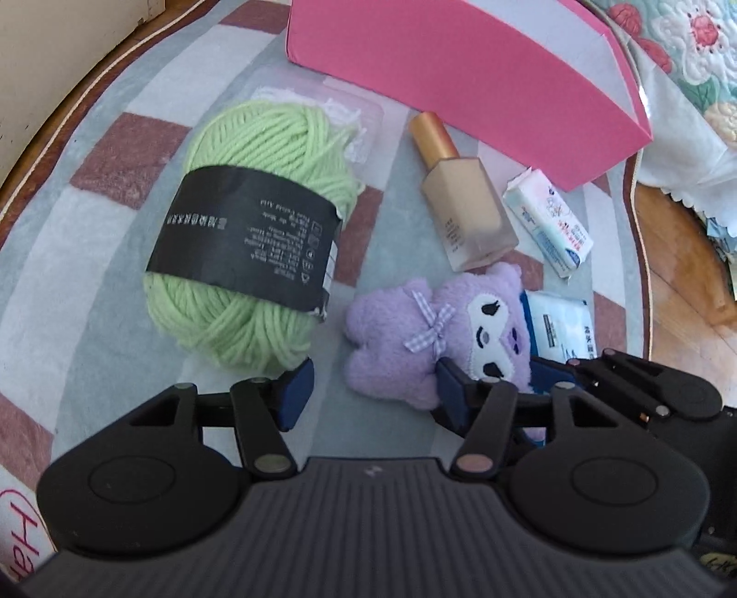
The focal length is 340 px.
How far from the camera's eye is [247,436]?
0.074m

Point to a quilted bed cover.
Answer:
(681,92)

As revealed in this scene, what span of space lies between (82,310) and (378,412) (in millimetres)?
187

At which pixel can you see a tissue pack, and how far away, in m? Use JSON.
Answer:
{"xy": [547, 223], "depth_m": 0.250}

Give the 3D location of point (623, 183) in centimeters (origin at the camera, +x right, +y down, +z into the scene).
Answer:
(32.1, -15.2, 36.6)

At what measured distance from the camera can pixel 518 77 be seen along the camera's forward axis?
20.0 centimetres

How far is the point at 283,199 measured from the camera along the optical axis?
0.131 metres

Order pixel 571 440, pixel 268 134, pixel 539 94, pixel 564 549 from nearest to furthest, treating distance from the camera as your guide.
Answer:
pixel 564 549, pixel 571 440, pixel 268 134, pixel 539 94

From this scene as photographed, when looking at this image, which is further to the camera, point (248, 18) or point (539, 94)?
point (248, 18)

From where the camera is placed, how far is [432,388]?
0.549ft

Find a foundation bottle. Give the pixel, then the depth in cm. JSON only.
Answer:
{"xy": [465, 197], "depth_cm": 21.8}

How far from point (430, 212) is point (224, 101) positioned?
18.3cm

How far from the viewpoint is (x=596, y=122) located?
0.692ft

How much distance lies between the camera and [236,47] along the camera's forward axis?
0.243 m

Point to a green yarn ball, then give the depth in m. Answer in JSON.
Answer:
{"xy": [253, 243], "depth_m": 0.124}

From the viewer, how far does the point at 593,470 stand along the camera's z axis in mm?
55

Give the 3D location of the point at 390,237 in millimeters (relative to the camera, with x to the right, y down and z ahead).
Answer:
(6, -40, 229)

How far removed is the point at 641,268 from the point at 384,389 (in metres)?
0.365

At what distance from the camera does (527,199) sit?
0.831 feet

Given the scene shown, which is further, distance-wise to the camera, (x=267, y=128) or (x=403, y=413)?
(x=403, y=413)

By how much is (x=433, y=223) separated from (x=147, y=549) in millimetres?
237
